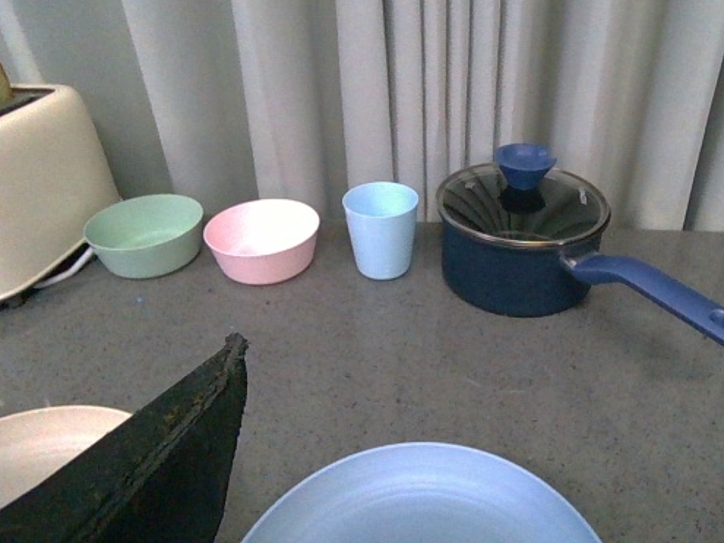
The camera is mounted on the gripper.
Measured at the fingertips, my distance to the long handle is 35 cm.
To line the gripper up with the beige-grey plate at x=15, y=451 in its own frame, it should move 29 cm to the left and 25 cm down.
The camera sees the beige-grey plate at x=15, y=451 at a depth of 39 cm.
